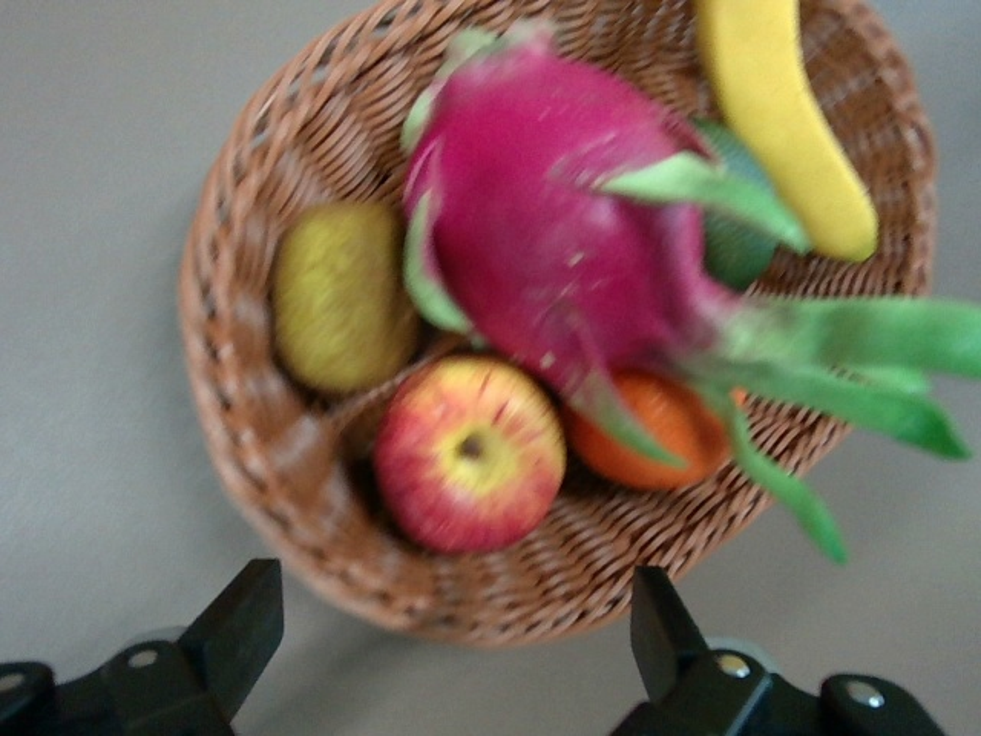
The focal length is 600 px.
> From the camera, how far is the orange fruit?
It's about 221 mm away.
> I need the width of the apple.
67 mm
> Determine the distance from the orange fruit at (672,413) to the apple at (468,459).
It comes to 78 mm.
